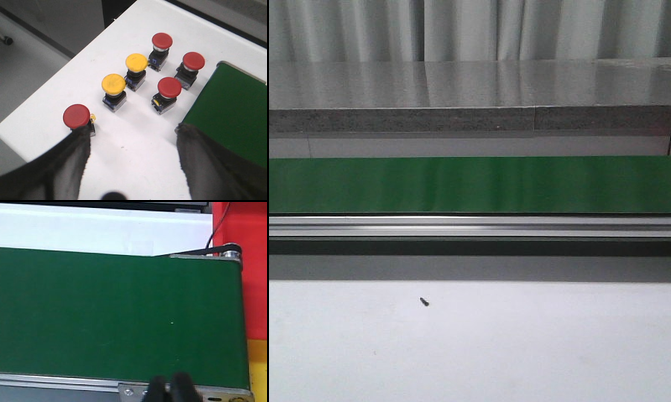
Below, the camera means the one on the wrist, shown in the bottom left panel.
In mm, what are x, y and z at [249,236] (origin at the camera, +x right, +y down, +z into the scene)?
(165, -93, 509)

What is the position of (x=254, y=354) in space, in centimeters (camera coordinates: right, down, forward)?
(13.0, 5.6, 38.1)

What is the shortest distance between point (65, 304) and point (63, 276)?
0.04m

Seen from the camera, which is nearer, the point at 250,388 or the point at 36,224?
the point at 250,388

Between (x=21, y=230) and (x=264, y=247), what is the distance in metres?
0.35

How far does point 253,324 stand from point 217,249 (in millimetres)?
98

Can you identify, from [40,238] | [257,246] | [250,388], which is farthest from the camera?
[40,238]

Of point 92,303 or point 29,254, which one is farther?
point 29,254

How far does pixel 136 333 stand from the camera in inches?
13.44

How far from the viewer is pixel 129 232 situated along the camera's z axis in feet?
1.76

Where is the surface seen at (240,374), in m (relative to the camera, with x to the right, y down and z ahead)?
(0.092, 0.063, 0.306)

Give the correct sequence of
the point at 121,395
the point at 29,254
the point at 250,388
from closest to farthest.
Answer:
the point at 250,388, the point at 121,395, the point at 29,254

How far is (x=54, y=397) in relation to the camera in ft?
1.19

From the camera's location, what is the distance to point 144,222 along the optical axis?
0.55m

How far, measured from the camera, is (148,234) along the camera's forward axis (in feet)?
1.74

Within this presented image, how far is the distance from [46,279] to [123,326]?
102 millimetres

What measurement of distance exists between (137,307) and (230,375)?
0.11 metres

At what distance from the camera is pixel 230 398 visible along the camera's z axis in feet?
0.99

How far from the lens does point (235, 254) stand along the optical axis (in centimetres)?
39.3

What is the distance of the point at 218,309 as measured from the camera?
35.1cm

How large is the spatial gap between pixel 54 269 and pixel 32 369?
11.7 cm

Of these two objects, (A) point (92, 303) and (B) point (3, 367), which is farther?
(A) point (92, 303)

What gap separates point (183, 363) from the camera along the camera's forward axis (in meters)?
0.32
